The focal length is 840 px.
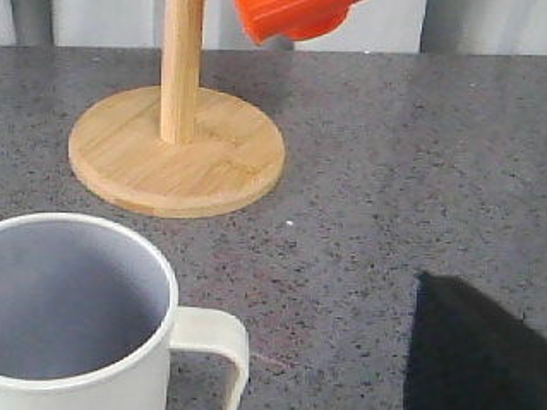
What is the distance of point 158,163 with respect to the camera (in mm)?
486

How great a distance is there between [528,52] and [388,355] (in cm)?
36.2

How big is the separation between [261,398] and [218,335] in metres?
0.10

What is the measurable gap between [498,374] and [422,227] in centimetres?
40.0

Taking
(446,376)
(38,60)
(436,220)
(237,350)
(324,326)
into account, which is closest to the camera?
(446,376)

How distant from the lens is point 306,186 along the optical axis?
503 millimetres

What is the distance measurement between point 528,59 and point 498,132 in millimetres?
121

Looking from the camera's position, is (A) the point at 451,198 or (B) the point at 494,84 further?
(B) the point at 494,84

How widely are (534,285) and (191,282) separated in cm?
17.4

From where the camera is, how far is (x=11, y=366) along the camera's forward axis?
32.7cm

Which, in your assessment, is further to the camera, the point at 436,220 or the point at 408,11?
the point at 408,11

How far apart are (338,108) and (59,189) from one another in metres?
0.20

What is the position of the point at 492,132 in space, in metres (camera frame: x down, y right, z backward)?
(-0.048, 0.142, -0.577)

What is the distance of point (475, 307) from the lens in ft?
0.34

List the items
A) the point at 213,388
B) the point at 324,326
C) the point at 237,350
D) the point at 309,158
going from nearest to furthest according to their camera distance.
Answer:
the point at 237,350, the point at 213,388, the point at 324,326, the point at 309,158

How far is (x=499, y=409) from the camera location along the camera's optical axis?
91 mm

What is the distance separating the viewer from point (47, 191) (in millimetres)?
473

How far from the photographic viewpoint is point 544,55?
2.234ft

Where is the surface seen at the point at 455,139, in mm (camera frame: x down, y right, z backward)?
(-43, 116, -564)

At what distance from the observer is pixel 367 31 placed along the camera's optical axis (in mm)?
643

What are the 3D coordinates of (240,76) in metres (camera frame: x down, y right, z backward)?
(-0.092, -0.023, -0.602)

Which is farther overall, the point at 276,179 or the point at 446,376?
the point at 276,179

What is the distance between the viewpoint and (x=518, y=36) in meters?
0.67
